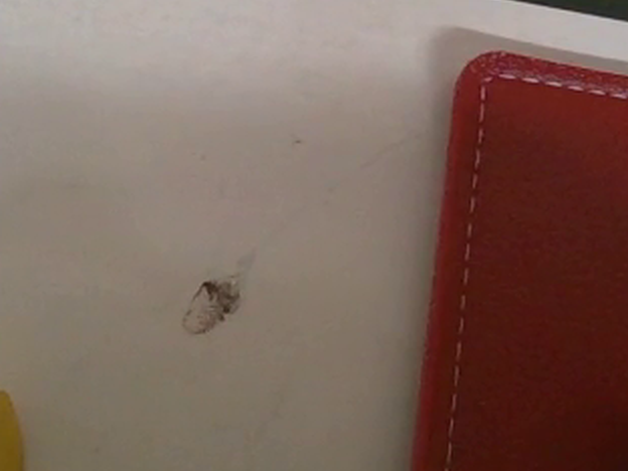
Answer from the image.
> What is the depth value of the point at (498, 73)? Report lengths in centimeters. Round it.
Around 10 centimeters
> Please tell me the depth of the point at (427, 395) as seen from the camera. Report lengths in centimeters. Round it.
Around 10 centimeters
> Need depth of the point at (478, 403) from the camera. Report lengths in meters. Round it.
Around 0.10 meters
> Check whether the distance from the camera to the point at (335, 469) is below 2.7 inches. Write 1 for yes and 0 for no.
0
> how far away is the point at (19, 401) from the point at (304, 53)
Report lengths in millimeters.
Around 56 millimeters
